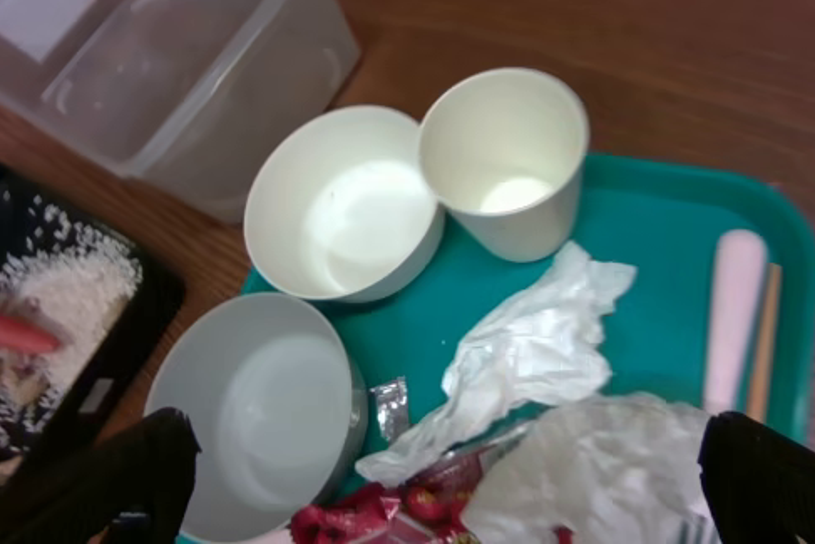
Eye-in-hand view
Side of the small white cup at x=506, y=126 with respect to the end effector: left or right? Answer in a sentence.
The lateral correction needed for the small white cup at x=506, y=126 is to the right.
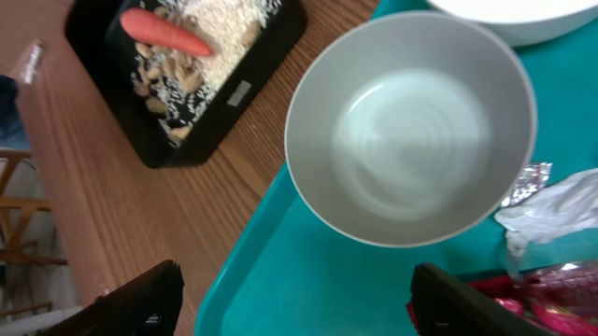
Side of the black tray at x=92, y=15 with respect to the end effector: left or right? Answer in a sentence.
The lateral correction needed for the black tray at x=92, y=15 is to the left.
